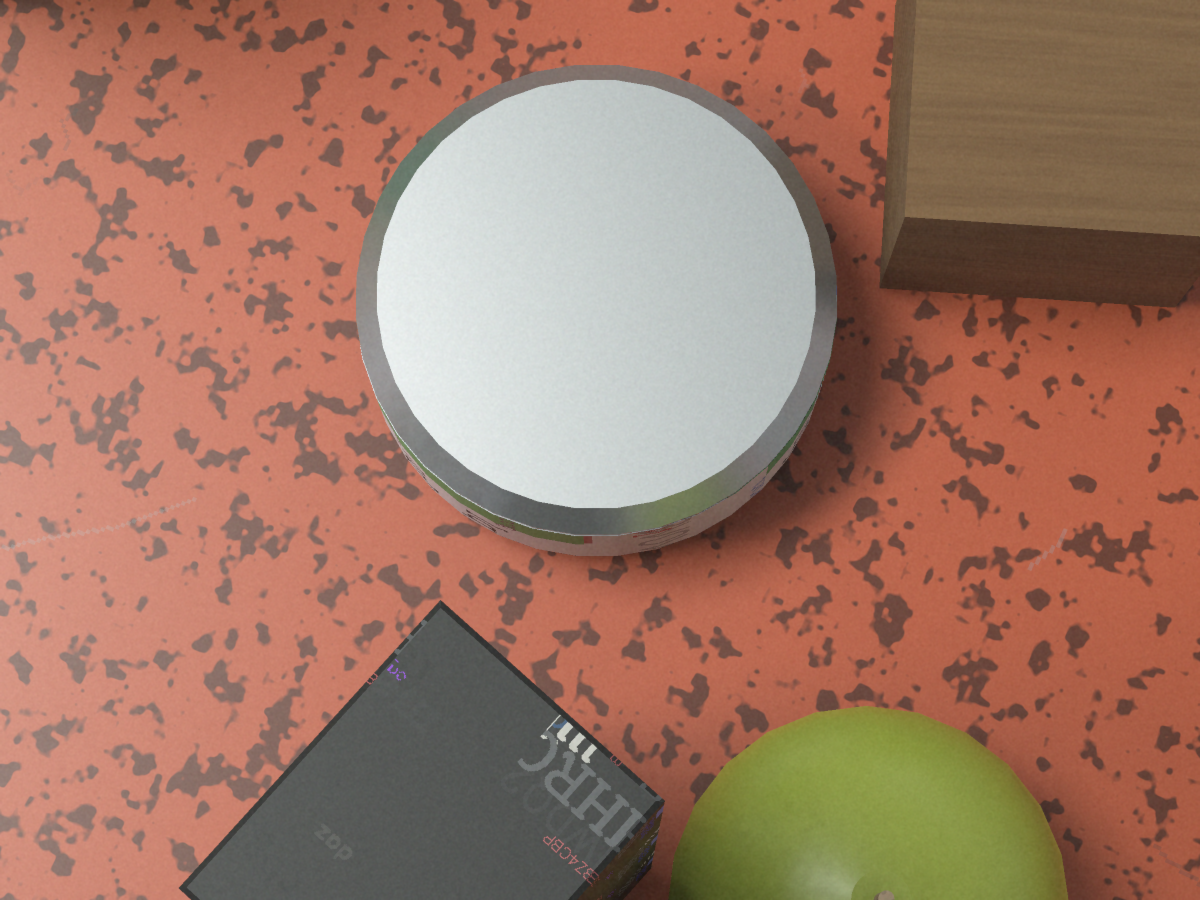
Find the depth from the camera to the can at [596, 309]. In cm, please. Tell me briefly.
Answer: I'd say 56.9 cm.
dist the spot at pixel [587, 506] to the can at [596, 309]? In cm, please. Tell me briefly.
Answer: 3.5 cm or so.
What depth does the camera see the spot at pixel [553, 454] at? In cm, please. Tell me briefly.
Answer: 56.4 cm from the camera.
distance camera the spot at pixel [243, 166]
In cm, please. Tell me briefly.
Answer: Approximately 61.0 cm.
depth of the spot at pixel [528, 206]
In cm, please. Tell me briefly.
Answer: Close to 57.2 cm.
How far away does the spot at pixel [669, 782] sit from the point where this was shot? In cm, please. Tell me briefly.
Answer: About 59.0 cm.
